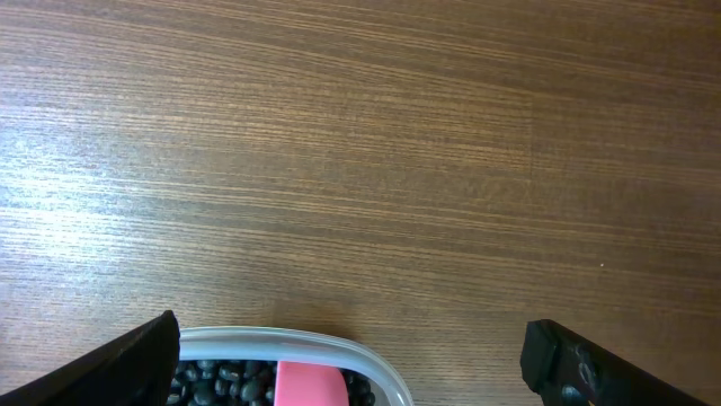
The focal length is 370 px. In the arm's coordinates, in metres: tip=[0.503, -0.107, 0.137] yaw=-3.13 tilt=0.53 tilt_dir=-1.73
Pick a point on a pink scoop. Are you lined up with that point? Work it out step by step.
Pink scoop: at (309, 384)
Spot straight below the gripper: (335, 275)
Gap right in the image ~ -0.014 m
Gap up in the image ~ -0.043 m
Image right, in the arm's axes = (cos(yaw), sin(yaw)) = (cos(-3.13), sin(-3.13)) = (-1.000, -0.012)
Image up, in the arm's axes = (-sin(yaw), cos(yaw)) = (0.012, -1.000)
Move = gap right * image right + gap up * image up = -0.014 * (-1.000, -0.012) + (-0.043) * (0.012, -1.000) = (0.013, 0.043) m
Goal = tip + move = (0.503, -0.107) + (0.013, 0.043) = (0.516, -0.064) m
Length of the move = sqrt(0.013**2 + 0.043**2) = 0.045 m
Lined up (within 0.02 m)? 0.045 >= 0.02, so no
